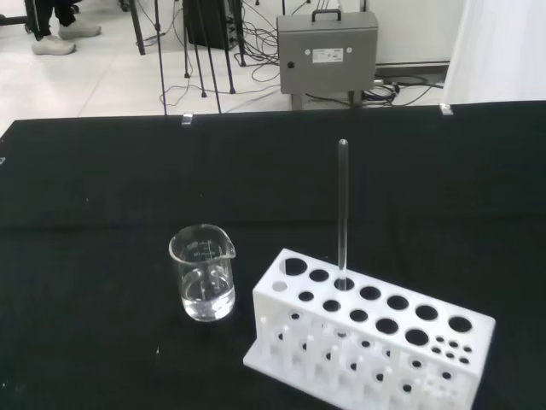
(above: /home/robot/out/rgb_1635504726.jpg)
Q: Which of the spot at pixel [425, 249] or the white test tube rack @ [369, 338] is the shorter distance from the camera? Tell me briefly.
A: The closer one is the white test tube rack @ [369, 338].
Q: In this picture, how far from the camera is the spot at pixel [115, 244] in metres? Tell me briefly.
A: Somewhere near 0.741 m.
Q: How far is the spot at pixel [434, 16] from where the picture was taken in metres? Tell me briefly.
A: The depth is 2.622 m.
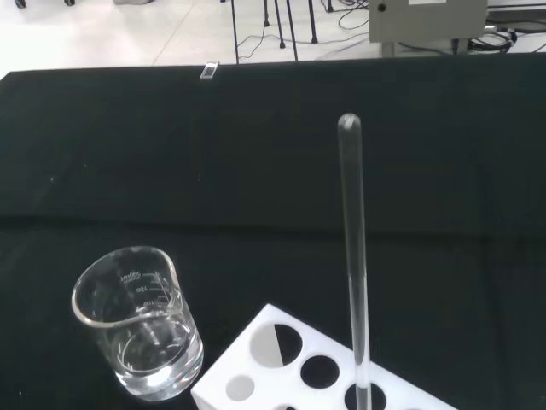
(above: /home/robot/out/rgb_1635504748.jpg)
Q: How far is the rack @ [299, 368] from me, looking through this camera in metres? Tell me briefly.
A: I'd estimate 0.290 m.
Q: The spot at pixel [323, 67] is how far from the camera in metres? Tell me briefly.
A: About 0.733 m.
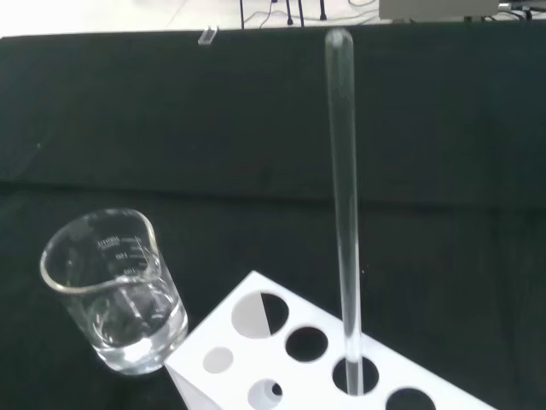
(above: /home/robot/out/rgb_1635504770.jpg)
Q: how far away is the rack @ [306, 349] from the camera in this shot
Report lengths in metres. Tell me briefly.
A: Around 0.268 m.
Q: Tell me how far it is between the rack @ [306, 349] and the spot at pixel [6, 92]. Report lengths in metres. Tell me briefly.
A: 0.593 m
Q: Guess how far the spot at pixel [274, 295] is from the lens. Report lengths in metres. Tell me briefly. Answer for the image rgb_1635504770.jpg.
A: The spot at pixel [274, 295] sits about 0.285 m away.
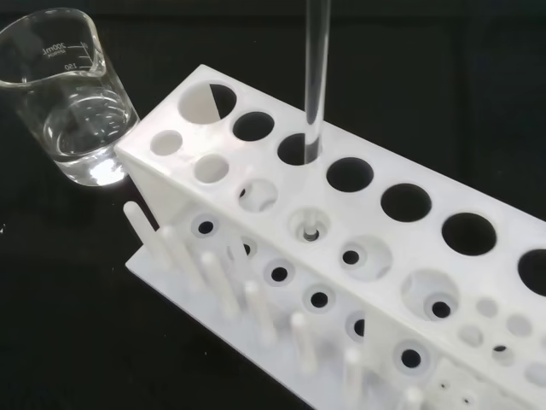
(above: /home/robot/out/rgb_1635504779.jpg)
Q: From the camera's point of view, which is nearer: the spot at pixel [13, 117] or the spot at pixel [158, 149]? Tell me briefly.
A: The spot at pixel [158, 149] is in front.
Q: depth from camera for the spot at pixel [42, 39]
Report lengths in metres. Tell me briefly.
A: Somewhere near 0.331 m.
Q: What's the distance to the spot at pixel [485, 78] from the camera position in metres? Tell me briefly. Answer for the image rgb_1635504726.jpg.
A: I'd say 1.529 m.
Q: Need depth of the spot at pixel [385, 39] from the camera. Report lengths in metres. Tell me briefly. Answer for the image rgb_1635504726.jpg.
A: Its depth is about 2.687 m.
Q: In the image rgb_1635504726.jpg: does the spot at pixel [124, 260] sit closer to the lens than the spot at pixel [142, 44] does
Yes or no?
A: yes
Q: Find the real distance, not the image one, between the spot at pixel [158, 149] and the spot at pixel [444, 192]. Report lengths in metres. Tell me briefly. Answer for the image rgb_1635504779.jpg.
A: That's roughly 0.139 m.
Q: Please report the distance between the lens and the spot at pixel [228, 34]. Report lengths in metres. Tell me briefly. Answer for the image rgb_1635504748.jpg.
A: 2.600 m.
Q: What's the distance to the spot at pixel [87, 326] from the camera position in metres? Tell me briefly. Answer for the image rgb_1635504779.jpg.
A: 0.308 m from the camera.
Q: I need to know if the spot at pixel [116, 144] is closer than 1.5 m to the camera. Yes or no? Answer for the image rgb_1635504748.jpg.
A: yes
